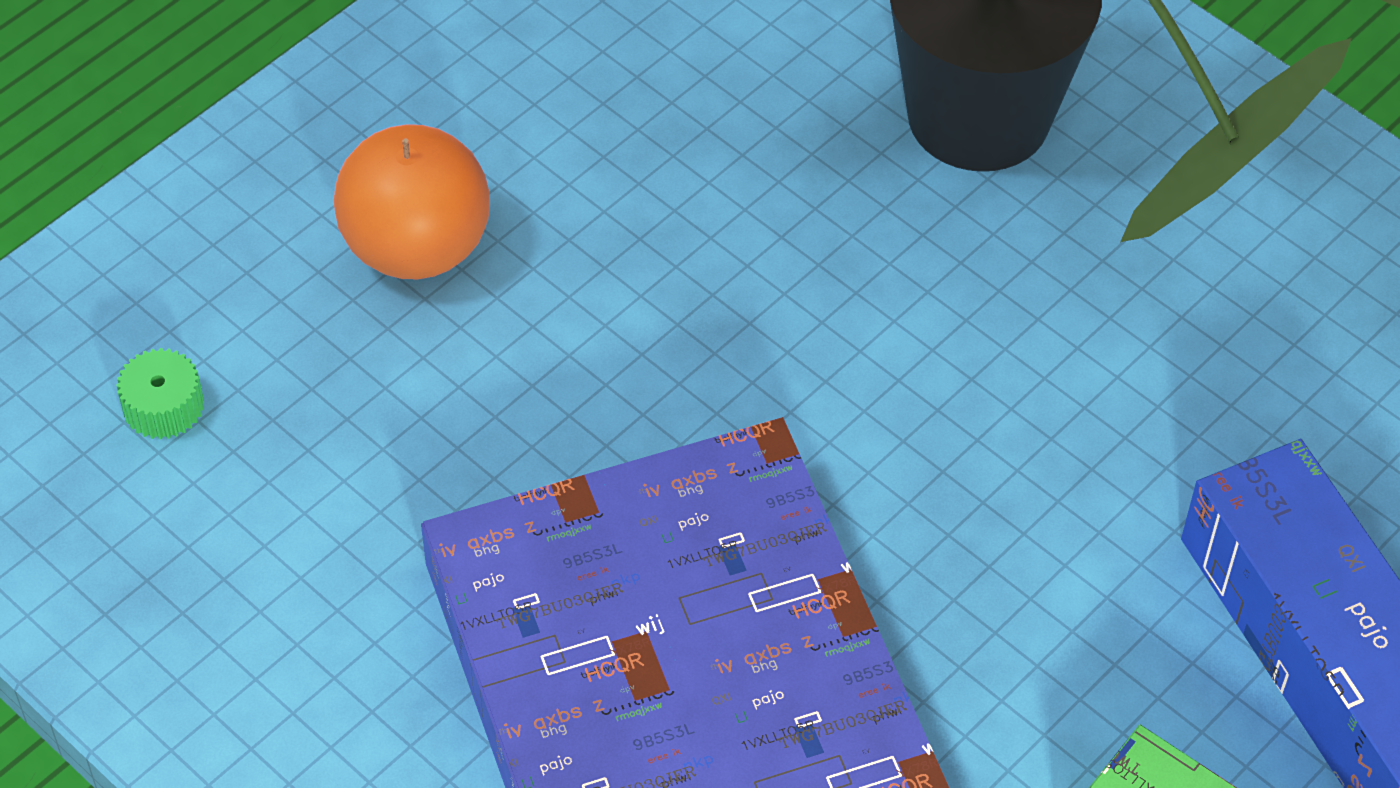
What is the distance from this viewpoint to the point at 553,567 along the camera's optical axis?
46.32 inches

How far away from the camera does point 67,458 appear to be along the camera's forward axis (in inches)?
48.86

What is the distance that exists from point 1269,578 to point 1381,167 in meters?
0.26

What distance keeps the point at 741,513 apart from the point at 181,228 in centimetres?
29.2

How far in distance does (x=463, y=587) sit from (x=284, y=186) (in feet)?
0.79

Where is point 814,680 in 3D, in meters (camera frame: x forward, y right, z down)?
(1.149, 0.043, 0.108)

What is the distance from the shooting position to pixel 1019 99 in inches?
50.35

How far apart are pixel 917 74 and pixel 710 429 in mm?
177

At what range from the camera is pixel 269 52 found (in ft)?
7.75

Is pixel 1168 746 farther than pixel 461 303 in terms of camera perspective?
No

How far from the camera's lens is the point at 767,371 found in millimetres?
1269

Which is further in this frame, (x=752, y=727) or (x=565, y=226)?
(x=565, y=226)

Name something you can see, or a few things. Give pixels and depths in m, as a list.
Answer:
- gear (160, 393): 1.238 m

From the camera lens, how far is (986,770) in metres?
1.16

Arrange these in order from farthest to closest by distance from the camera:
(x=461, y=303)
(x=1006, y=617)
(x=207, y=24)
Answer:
1. (x=207, y=24)
2. (x=461, y=303)
3. (x=1006, y=617)

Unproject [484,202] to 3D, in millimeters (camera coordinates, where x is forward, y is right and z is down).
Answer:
(1271, -90, -80)

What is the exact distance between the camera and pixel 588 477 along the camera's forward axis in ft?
3.94

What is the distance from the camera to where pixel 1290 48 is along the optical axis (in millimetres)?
2376
